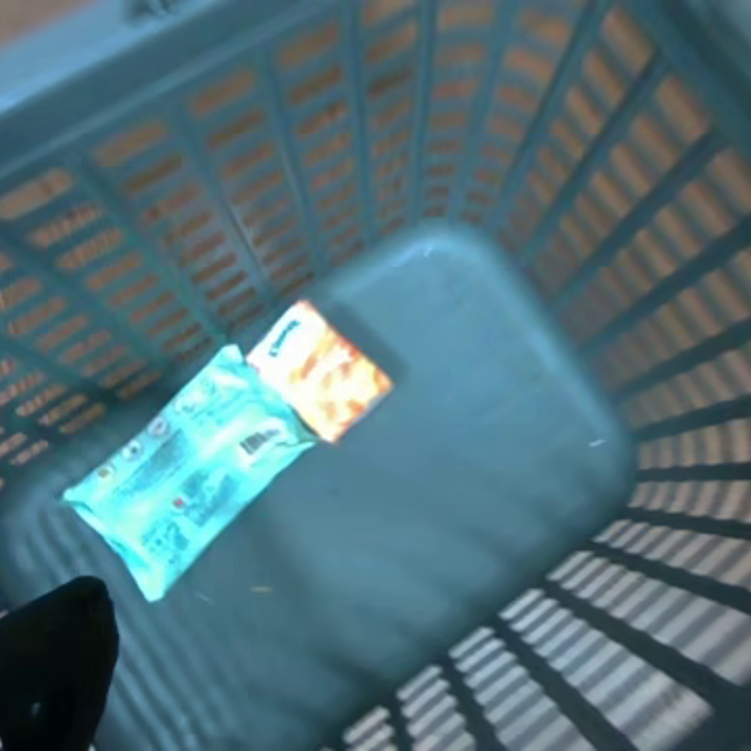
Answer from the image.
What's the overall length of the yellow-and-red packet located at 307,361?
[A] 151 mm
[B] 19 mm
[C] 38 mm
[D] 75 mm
[D]
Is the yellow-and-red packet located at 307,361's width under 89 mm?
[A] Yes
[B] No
[A]
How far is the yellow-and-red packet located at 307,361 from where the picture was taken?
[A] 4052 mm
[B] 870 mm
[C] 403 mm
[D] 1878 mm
[C]
